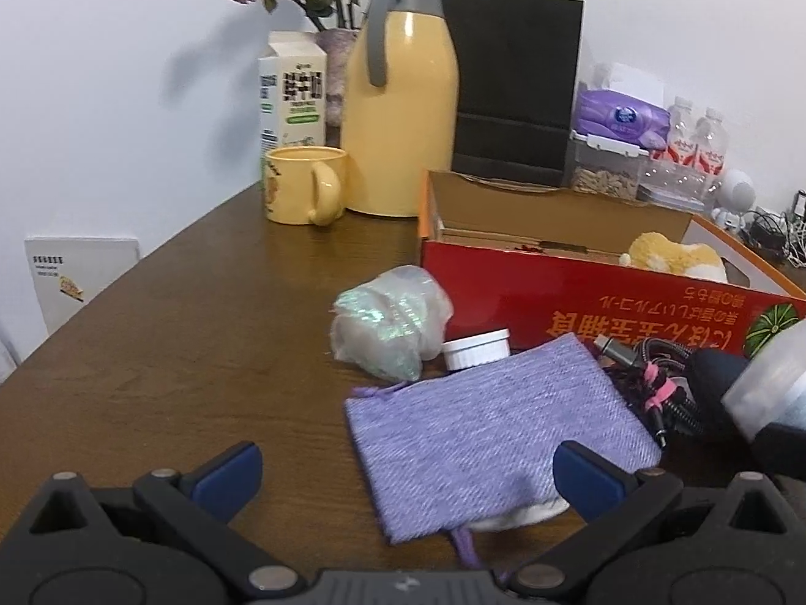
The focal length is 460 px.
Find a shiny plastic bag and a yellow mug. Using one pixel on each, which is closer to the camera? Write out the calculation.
Shiny plastic bag: at (389, 324), depth ≈ 24.0 cm
Yellow mug: at (305, 178), depth ≈ 46.1 cm
Compare the depths: 24.0 < 46.1
Closer to the camera: shiny plastic bag
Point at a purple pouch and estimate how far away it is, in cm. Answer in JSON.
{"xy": [611, 114], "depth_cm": 54.2}
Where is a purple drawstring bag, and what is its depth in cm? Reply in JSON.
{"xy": [458, 449], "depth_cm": 19.6}
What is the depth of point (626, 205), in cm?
46.0
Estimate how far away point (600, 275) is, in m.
0.266
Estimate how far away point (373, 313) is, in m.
0.240
